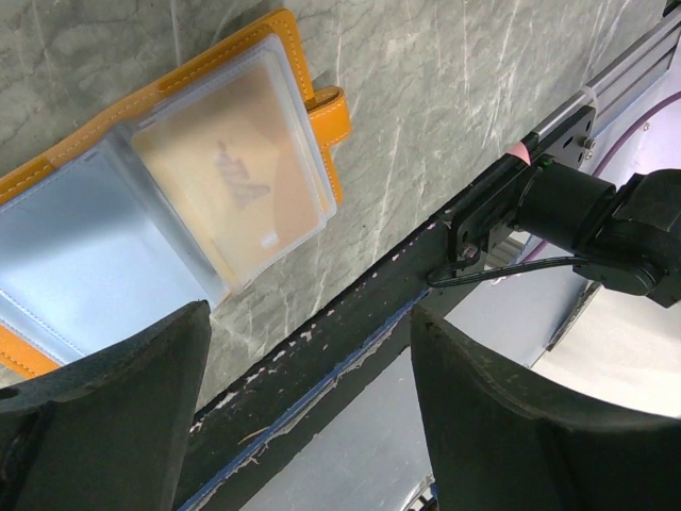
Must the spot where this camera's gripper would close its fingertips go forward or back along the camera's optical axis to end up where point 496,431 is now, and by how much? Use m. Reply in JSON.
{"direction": "back", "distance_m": 0.075}

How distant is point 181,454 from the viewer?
0.392 feet

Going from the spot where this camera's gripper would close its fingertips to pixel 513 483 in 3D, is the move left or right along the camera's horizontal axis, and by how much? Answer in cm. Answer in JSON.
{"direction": "right", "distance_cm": 3.6}

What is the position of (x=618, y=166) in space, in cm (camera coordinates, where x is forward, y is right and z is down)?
(58.0, 34.7, -11.1)

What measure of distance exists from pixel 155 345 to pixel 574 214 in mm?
340

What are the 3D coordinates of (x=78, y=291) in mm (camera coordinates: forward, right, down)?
(162, -95, 13)

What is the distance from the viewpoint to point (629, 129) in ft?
1.751

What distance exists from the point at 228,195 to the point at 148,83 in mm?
50

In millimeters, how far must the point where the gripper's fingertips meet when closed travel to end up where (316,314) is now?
150

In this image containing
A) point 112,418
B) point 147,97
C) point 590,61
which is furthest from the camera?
point 590,61

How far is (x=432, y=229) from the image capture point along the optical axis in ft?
1.108

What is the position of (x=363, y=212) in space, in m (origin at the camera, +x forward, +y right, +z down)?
(0.272, 0.013, -0.025)

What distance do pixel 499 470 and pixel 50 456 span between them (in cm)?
6.7

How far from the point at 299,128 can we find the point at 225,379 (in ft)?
0.490

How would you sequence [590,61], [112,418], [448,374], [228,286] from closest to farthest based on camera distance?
[112,418] < [448,374] < [228,286] < [590,61]

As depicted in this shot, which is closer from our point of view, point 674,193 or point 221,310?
point 221,310

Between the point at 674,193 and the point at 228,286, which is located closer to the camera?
the point at 228,286

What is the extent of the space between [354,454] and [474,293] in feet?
0.639

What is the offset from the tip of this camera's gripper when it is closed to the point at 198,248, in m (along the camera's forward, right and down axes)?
(0.041, -0.049, -0.021)

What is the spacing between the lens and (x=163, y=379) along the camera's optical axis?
0.346 feet

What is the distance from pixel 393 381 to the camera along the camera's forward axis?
16.54 inches

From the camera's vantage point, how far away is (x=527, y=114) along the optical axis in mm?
358

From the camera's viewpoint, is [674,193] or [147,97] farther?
[674,193]

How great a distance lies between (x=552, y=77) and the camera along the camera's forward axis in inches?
14.08

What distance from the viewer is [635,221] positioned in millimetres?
319

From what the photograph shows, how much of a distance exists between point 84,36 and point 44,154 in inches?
1.50

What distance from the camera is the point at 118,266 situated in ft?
0.555
